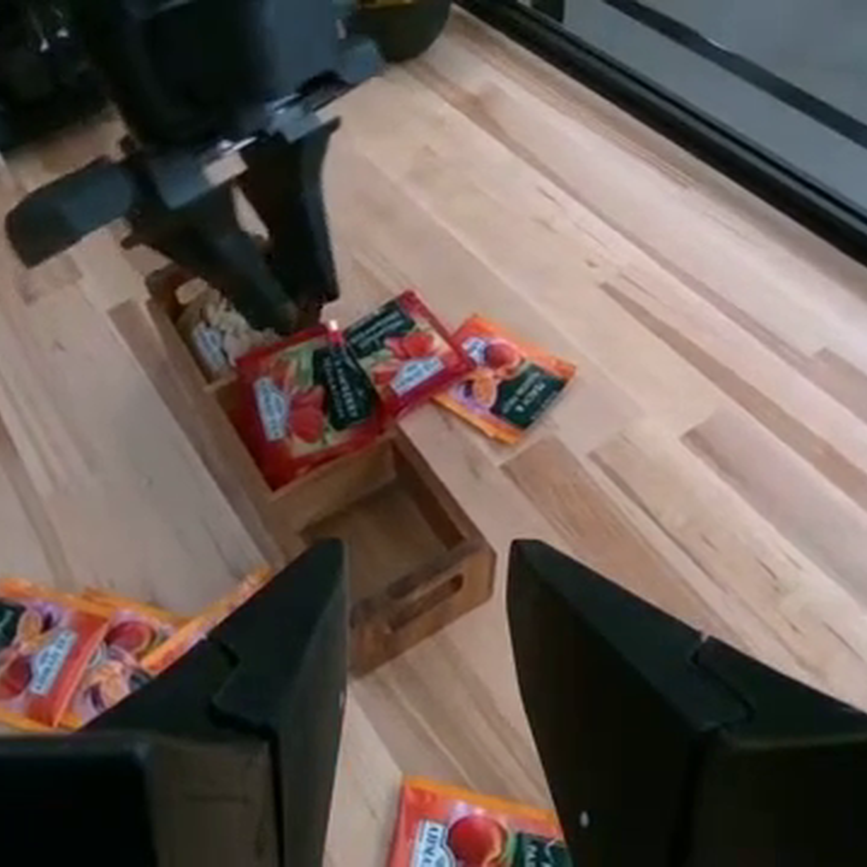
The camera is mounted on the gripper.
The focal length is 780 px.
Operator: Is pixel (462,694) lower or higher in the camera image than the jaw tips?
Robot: Lower
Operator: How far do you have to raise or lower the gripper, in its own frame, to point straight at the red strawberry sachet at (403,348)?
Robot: 6.0 centimeters down
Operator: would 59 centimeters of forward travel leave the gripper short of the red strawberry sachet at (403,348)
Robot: No
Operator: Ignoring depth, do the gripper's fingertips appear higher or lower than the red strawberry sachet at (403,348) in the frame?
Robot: Lower
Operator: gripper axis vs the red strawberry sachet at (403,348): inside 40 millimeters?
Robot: No
